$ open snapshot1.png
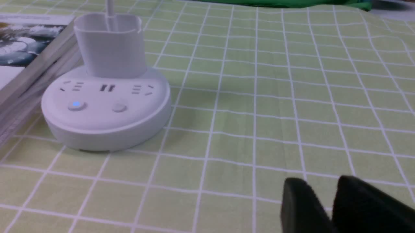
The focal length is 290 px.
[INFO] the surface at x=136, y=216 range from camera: 24 cm
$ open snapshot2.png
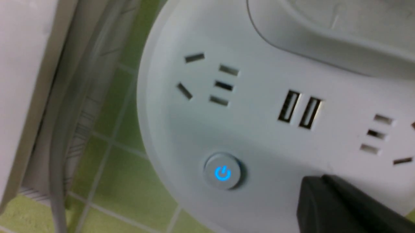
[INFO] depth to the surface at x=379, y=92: 11 cm
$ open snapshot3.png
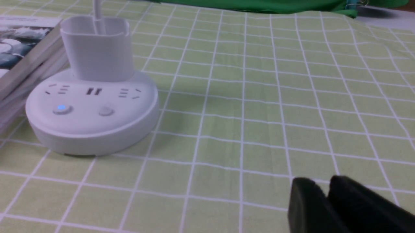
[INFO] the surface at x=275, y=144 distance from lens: 32 cm
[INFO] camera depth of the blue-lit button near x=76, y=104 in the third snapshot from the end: 29 cm
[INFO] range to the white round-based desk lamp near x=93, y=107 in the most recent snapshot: 30 cm
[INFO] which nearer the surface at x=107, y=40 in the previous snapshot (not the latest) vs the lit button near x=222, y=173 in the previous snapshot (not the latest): the lit button near x=222, y=173 in the previous snapshot (not the latest)
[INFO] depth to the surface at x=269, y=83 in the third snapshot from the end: 39 cm
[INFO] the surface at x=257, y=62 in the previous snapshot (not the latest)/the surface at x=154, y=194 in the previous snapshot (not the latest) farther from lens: the surface at x=154, y=194 in the previous snapshot (not the latest)
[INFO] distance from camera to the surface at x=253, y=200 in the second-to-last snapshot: 12 cm
